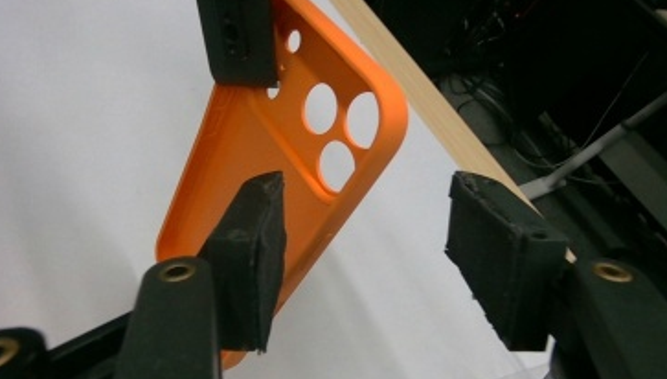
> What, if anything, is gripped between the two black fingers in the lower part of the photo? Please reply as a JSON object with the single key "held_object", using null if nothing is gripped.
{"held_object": null}
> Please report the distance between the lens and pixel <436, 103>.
Roughly 507 mm from the viewpoint.
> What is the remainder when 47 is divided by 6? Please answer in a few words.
The remainder is 5.
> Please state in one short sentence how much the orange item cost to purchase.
The photo does not reveal the price of the orange item.
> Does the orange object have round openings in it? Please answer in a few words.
Yes, it does.
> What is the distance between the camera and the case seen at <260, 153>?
156 mm or so.
